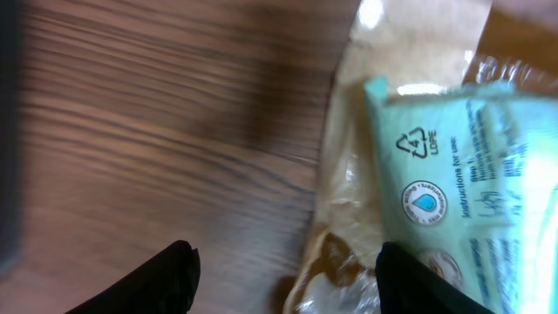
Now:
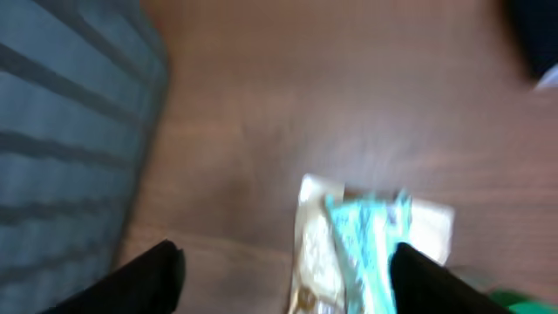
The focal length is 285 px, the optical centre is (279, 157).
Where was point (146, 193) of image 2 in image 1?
[48, 23]
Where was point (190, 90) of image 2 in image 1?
out of view
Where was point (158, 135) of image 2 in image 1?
out of view
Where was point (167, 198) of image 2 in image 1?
[94, 38]
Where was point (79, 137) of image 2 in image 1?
out of view
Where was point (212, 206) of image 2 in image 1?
[191, 63]
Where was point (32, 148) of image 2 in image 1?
out of view
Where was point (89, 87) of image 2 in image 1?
out of view
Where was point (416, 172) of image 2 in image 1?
out of view
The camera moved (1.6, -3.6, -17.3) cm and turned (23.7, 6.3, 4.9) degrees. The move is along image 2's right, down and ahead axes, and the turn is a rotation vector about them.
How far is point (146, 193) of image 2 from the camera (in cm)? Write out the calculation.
In image 1: (48, 23)
Lens distortion: small
Without the rotation = (48, 23) rotated by (-23.7, -6.3, -4.9) degrees = (10, 164)
Parallax in x = 10 - 146 = -136 px
Pixels from centre = 10 - 279 = -269 px
Depth = (focal length × move right - pixels from centre × move ahead) / parallax = (285 × 1.6 - (-269) × (-17.3)) / (-136) = (456 - 4653.7) / (-136) = -4197.7 / (-136) = 30.9 cm
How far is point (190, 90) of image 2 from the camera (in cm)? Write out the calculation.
In image 1: out of view, so can't triangulate
Depth by eye ≈ 32.0 cm
